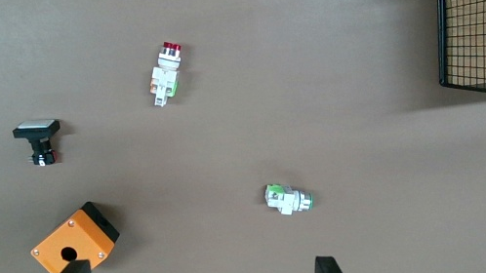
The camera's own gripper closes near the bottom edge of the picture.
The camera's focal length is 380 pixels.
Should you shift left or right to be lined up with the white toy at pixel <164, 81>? left
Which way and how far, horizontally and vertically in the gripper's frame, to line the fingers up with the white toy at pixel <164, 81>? left 7.3 centimetres; up 8.8 centimetres
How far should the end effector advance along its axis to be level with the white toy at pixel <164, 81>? 32.9 centimetres
